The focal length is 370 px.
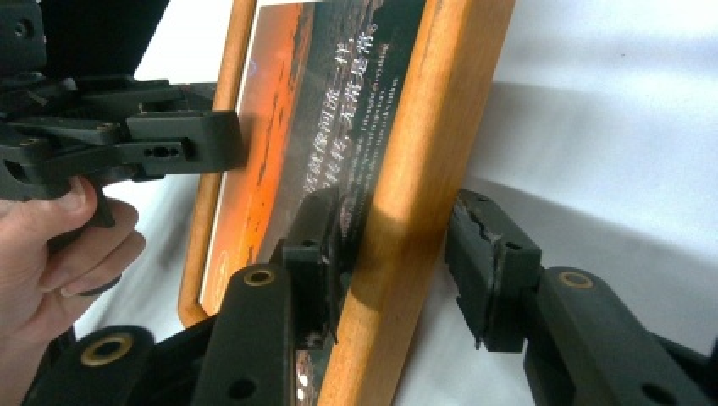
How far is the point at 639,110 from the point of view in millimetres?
104

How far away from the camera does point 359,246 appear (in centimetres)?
8.6

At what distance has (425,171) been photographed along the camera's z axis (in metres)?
0.077

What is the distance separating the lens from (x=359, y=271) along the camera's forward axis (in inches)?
3.35

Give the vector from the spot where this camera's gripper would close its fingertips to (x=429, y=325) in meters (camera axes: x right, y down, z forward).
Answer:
(0.015, 0.036, 0.013)

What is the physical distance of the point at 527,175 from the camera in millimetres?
119

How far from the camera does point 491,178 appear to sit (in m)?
0.126

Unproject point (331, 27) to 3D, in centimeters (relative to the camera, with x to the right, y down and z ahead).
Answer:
(-0.8, -4.8, 10.1)

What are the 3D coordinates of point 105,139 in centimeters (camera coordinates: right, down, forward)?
(-9.3, -2.3, 13.4)

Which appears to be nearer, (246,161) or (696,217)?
(696,217)

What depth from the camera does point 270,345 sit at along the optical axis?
0.177ft

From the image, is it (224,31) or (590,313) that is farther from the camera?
(224,31)

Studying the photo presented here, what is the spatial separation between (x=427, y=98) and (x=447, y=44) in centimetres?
1.1

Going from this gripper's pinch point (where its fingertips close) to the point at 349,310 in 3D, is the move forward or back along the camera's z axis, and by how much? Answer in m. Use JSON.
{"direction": "back", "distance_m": 0.026}

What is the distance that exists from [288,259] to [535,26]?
0.124 meters

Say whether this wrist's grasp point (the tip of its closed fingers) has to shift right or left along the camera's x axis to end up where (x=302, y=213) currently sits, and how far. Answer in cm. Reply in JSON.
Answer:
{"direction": "left", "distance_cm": 2.2}

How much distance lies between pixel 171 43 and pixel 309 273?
0.408 m

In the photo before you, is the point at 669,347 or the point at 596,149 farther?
the point at 596,149

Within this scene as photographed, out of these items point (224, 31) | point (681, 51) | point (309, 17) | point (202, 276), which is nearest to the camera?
point (681, 51)

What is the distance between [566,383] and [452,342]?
0.058 metres

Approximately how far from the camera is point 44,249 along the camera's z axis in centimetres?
17.2

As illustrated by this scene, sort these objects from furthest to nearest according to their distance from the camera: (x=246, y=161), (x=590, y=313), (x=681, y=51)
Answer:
(x=246, y=161), (x=681, y=51), (x=590, y=313)

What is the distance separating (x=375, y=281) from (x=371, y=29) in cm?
6.0

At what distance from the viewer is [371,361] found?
0.275 feet

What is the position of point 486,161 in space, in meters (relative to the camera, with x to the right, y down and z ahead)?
(0.045, -0.014, 0.129)

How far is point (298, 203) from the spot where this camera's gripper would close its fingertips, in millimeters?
33

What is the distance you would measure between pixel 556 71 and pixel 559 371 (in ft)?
0.327
